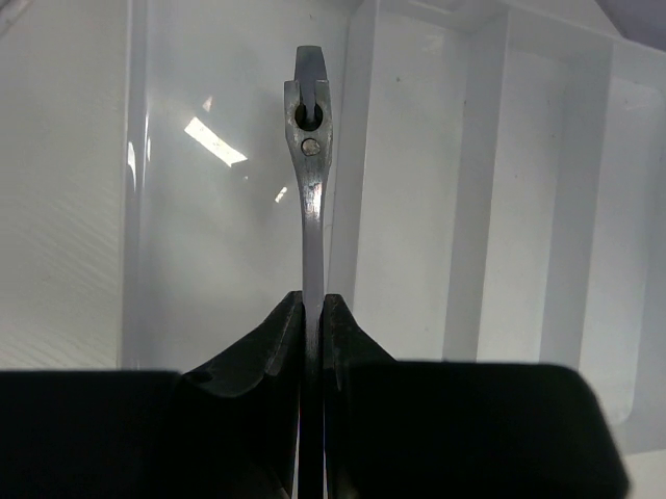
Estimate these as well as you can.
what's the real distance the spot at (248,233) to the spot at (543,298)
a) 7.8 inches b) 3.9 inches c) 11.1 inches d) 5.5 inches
a)
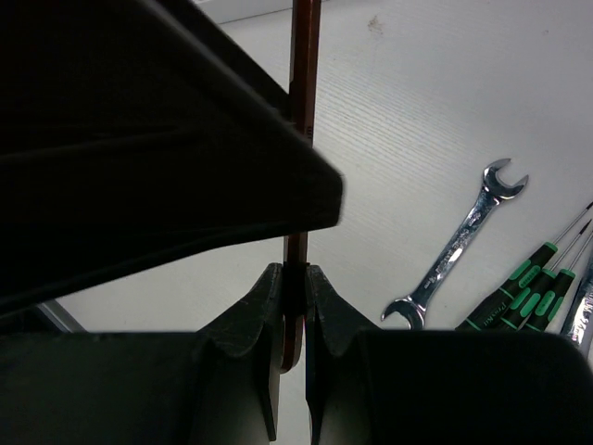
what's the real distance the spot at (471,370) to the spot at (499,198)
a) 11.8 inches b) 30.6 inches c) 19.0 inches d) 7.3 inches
a)
